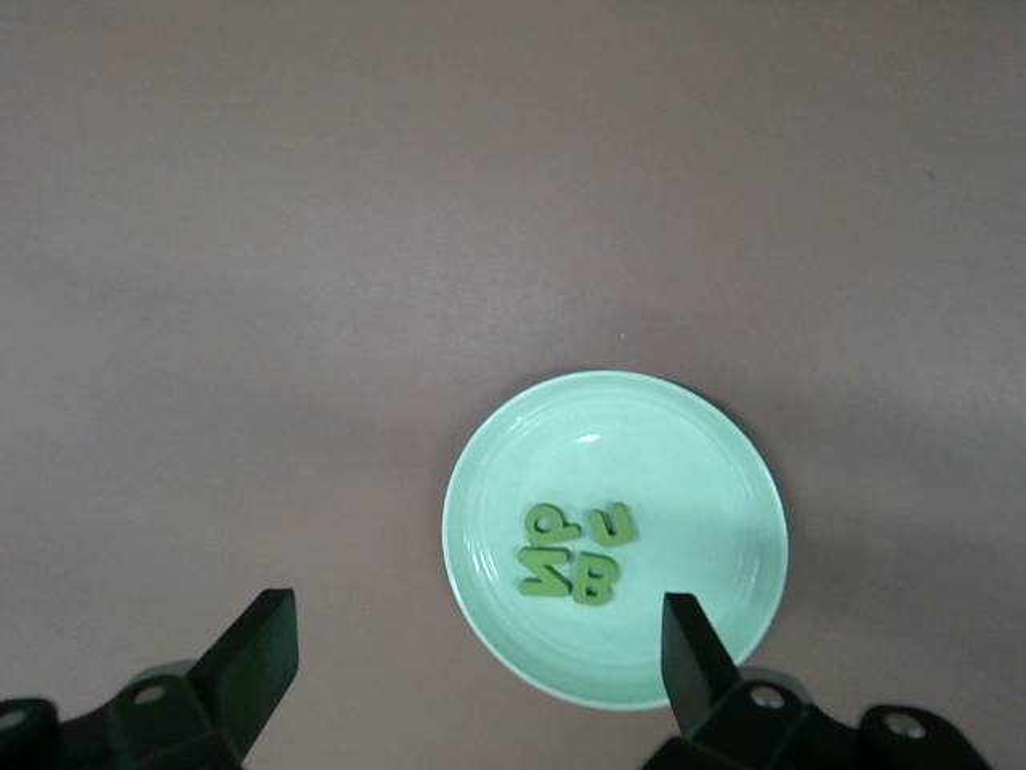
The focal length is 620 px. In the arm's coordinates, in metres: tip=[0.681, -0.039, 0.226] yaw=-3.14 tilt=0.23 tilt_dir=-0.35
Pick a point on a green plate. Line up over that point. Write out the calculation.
Green plate: at (585, 441)
Where the gripper would land: (581, 488)
Gap right in the image ~ 0.004 m
Gap up in the image ~ 0.029 m
Image right, in the arm's axes = (cos(yaw), sin(yaw)) = (cos(-3.14), sin(-3.14)) = (-1.000, -0.002)
Image up, in the arm's axes = (-sin(yaw), cos(yaw)) = (0.002, -1.000)
Move = gap right * image right + gap up * image up = 0.004 * (-1.000, -0.002) + 0.029 * (0.002, -1.000) = (-0.004, -0.029) m
Goal = tip + move = (0.681, -0.039) + (-0.004, -0.029) = (0.677, -0.068) m
Length of the move = sqrt((-0.004)**2 + (-0.029)**2) = 0.029 m
Lined up before the move (within 0.02 m)? 0.029 >= 0.02, so no
